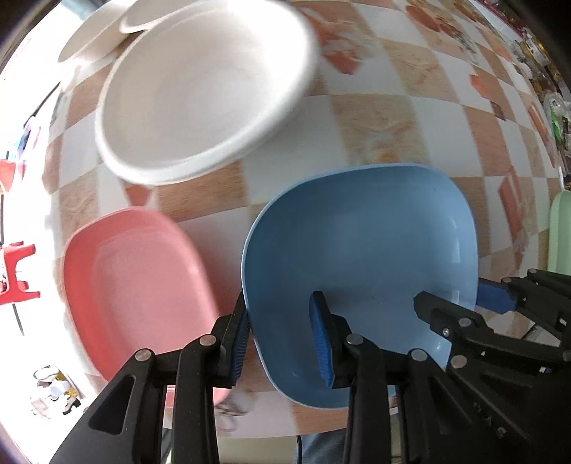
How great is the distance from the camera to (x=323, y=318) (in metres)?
0.09

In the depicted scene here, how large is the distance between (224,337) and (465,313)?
109 millimetres

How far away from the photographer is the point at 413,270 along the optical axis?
0.10 m

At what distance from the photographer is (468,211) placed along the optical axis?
0.283ft

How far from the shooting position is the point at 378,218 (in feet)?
0.34

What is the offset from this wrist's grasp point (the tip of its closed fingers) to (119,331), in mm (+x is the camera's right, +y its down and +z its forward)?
(-135, 38, 2)

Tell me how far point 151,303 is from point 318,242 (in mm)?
121

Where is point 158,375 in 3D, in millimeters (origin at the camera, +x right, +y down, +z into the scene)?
(-44, 47, 57)

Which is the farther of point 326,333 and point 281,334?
point 281,334

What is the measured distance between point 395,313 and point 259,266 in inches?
3.11

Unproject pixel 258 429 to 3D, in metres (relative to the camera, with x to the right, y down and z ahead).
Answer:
(-0.021, 0.160, 0.135)

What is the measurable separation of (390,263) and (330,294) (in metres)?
0.04

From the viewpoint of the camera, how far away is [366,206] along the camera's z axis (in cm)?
10.2

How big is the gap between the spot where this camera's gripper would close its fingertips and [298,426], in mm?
116

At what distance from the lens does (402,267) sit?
106mm

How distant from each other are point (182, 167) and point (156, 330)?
11.6cm

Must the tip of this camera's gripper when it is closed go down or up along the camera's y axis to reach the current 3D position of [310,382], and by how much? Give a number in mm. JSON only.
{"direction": "down", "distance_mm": 45}

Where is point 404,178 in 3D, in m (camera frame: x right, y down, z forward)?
(0.059, -0.031, 0.093)

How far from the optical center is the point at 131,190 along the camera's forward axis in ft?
0.43

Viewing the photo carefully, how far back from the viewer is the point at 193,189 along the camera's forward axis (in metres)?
0.13

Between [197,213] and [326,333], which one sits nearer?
[326,333]

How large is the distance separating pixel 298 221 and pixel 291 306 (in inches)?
1.71

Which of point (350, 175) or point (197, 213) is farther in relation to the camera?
point (197, 213)

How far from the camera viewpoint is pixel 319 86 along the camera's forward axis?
118mm

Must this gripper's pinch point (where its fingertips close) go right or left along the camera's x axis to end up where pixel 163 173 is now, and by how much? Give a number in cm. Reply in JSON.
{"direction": "left", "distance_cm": 5.6}
